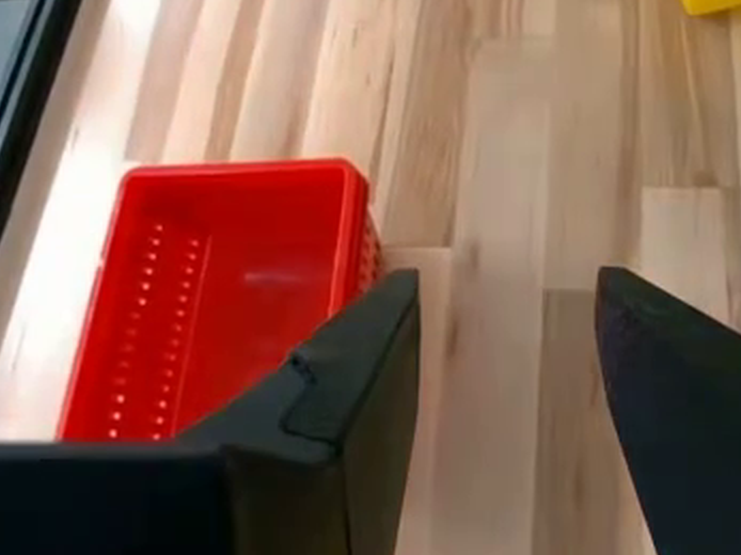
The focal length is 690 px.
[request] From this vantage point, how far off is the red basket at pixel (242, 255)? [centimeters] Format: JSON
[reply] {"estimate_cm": 34.7}
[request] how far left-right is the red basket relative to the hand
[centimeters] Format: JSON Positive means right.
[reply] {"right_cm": -11.7}
